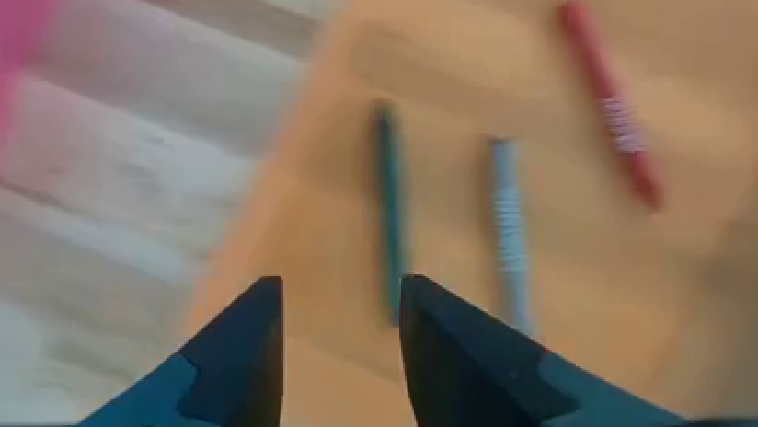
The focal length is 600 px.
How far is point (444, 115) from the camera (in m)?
0.235
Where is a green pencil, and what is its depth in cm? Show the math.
Position in the image: (385, 116)
Edges: (386, 101), (396, 322)
Size in pixels = √((396 − 386)² + (322 − 101)²) = 221 px
Physical size ≈ 8.7 cm
Distance from the camera = focal length × physical size / size in pixels = 600 × 8.7 / 221 = 23.6 cm
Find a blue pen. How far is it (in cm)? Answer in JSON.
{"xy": [508, 212], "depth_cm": 23.4}
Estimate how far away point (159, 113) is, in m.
0.241
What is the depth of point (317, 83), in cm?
23.7
